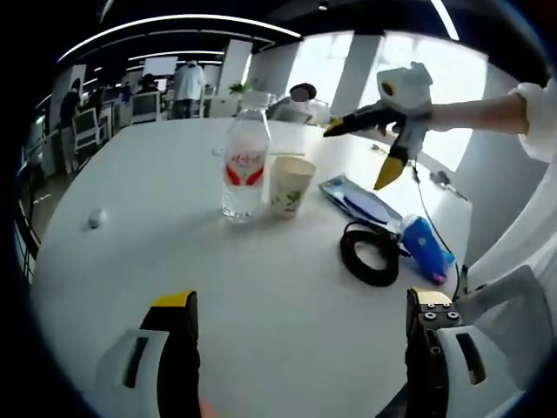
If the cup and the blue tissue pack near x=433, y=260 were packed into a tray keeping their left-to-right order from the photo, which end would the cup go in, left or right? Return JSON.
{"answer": "left"}

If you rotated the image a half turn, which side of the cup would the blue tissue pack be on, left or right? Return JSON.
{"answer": "left"}

